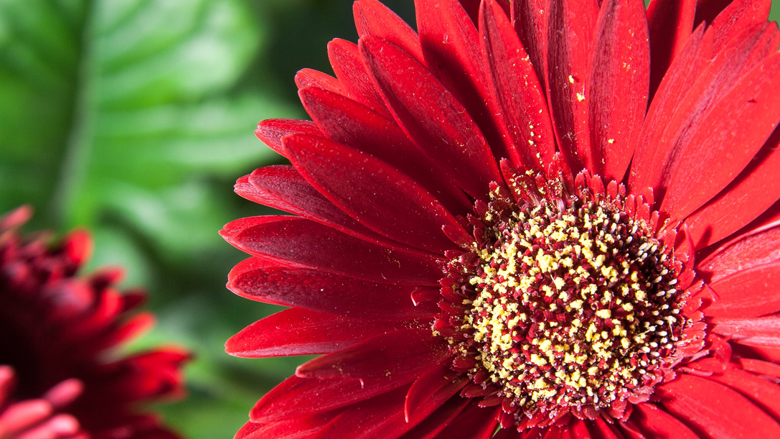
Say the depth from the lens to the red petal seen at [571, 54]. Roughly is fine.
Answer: 131 mm
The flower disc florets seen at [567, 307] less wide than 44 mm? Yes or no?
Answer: yes
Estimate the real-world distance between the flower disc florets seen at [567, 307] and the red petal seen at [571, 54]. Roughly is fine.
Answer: 37 mm
